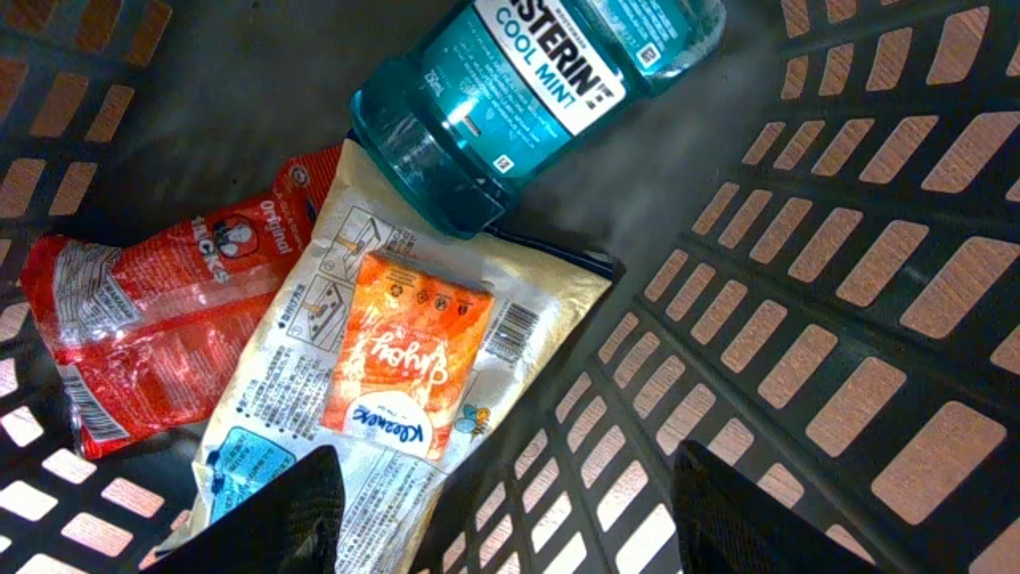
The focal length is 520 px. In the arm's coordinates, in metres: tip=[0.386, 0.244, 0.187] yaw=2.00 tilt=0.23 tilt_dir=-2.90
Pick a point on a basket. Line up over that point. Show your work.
Basket: pixel (794, 193)
Where the gripper would land: (496, 296)
Gap right in the image ≈ 0.107 m
Gap up in the image ≈ 0.046 m
Image right, in the arm's axes = (cos(yaw), sin(yaw)) = (cos(2.00), sin(2.00)) = (-0.416, 0.909)
Image up, in the arm's axes = (-sin(yaw), cos(yaw)) = (-0.909, -0.416)
Move = gap right · image right + gap up · image up = 0.107 · (-0.416, 0.909) + 0.046 · (-0.909, -0.416) = (-0.086, 0.078) m
New position = tip + move = (0.386, 0.244) + (-0.086, 0.078) = (0.300, 0.322) m
Length of the move = √((-0.086)² + 0.078²) = 0.116 m
Lined up before the move (within 0.02 m)? 0.116 ≥ 0.02, so no
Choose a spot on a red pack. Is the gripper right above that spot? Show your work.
Red pack: pixel (150, 308)
Where the gripper would land: (496, 296)
Gap right in the image ≈ -0.144 m
Gap up in the image ≈ -0.004 m
Image right, in the arm's axes = (cos(yaw), sin(yaw)) = (cos(2.00), sin(2.00)) = (-0.416, 0.909)
Image up, in the arm's axes = (-sin(yaw), cos(yaw)) = (-0.909, -0.416)
Move = gap right · image right + gap up · image up = -0.144 · (-0.416, 0.909) + (-0.004) · (-0.909, -0.416) = (0.064, -0.129) m
New position = tip + move = (0.386, 0.244) + (0.064, -0.129) = (0.450, 0.115) m
Length of the move = √(0.064² + (-0.129)²) = 0.144 m
Lined up (within 0.02 m)? 0.144 ≥ 0.02, so no
